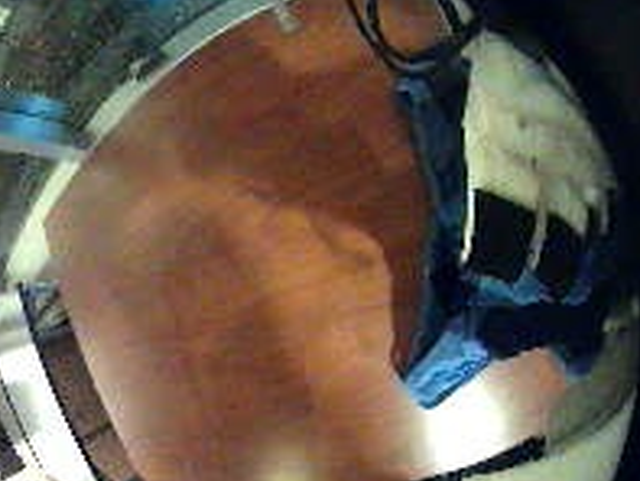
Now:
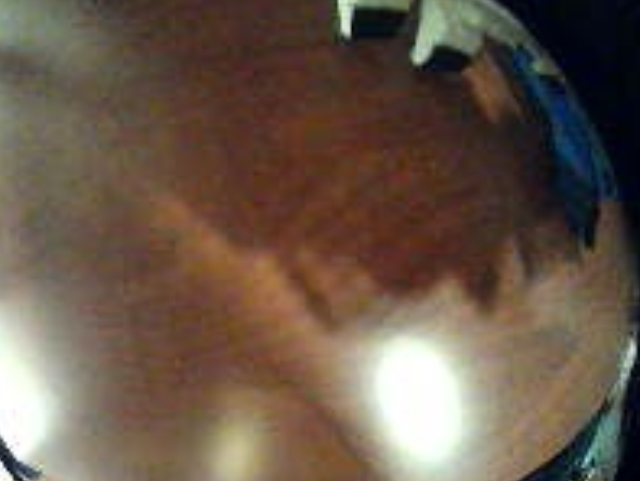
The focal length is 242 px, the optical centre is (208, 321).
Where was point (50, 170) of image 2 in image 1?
[238, 339]
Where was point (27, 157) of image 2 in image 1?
[221, 327]
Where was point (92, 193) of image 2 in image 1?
[262, 354]
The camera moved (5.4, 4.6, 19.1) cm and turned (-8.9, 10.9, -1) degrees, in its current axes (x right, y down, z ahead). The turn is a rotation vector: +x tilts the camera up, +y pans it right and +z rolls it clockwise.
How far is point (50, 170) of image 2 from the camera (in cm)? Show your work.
Match in image 1: (238, 339)
Lens distortion: too large to triangulate
Estimated depth ≈ 8.7 cm
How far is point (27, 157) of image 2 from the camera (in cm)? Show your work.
Match in image 1: (221, 327)
Lens distortion: too large to triangulate
Estimated depth ≈ 8.9 cm
